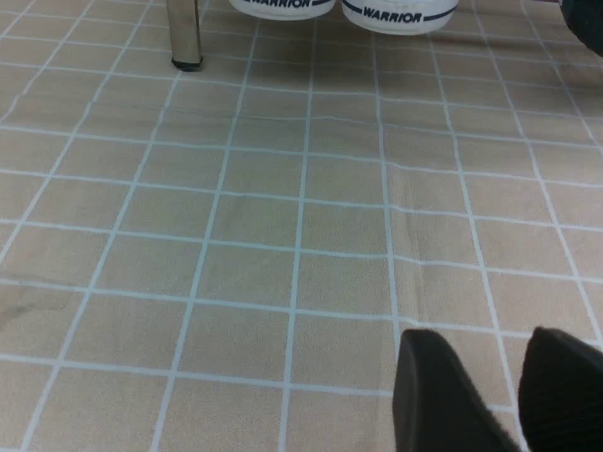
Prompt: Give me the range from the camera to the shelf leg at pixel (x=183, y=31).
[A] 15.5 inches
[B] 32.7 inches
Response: A

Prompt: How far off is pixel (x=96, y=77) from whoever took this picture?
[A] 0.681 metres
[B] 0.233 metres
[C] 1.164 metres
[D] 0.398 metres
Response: D

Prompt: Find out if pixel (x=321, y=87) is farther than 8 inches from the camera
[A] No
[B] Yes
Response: B

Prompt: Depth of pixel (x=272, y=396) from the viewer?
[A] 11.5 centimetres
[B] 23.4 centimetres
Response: B

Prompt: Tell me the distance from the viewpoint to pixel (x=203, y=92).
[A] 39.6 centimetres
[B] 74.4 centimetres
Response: A

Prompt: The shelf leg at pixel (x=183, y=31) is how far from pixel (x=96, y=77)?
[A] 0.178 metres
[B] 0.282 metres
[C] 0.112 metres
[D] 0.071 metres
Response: D

